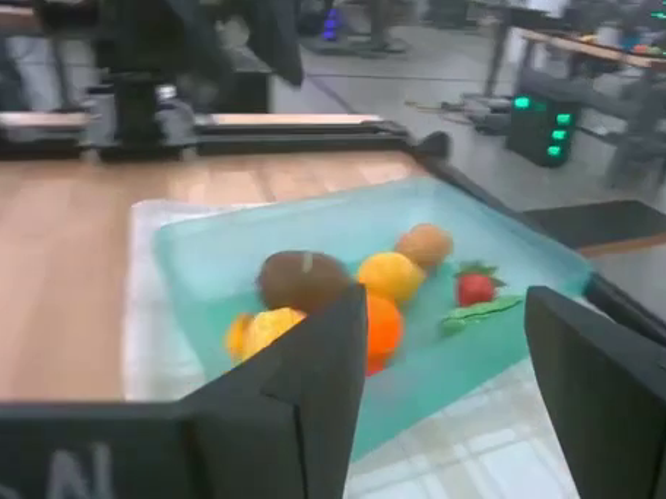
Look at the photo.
<question>How far sideways must you move the gripper to be aligned with the brown kiwi at (304, 277)?</question>
<answer>Left 2.9 inches</answer>
<question>I need the approach-axis distance from the fingertips to the brown kiwi at (304, 277).</question>
<answer>7.8 inches</answer>
